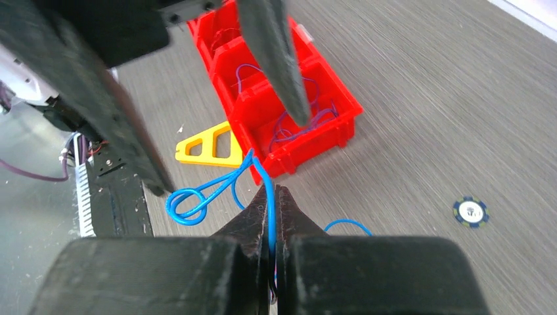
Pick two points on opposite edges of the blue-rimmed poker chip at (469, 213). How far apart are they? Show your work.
Physical size: about 3.9 cm
Edge pixels: (464, 225), (477, 199)
Size in pixels = sqrt((477 - 464)^2 + (225 - 199)^2) = 29 px
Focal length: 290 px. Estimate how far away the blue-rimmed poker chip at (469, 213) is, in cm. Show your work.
Depth = focal length * physical size / size in pixels = 290 * 3.9 / 29 = 39.0 cm
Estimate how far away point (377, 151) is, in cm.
43.0
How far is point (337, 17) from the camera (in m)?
0.57
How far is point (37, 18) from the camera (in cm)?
8.9
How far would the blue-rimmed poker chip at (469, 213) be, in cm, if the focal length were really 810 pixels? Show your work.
Depth = focal length * physical size / size in pixels = 810 * 3.9 / 29 = 108.9 cm
